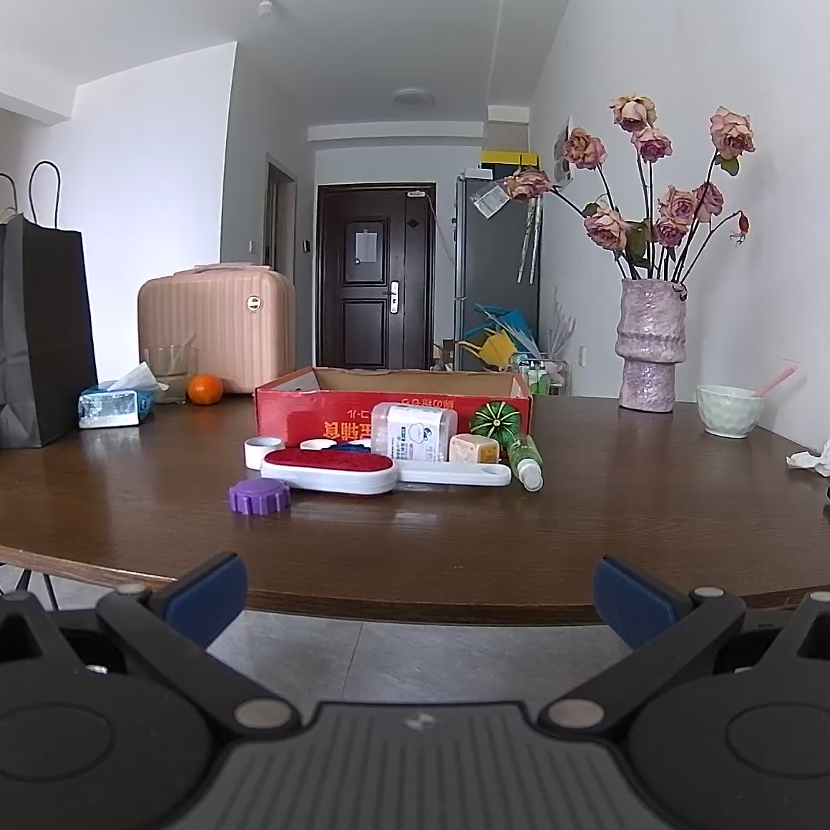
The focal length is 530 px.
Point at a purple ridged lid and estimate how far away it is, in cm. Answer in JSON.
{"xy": [258, 496], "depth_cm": 42.7}
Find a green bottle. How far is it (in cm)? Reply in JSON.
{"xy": [526, 461], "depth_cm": 50.2}
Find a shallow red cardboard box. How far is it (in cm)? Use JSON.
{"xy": [313, 413], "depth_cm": 60.2}
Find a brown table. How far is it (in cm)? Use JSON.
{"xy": [492, 537], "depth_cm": 39.7}
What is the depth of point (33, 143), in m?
2.72
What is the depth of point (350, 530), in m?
0.40
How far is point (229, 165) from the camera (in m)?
2.89
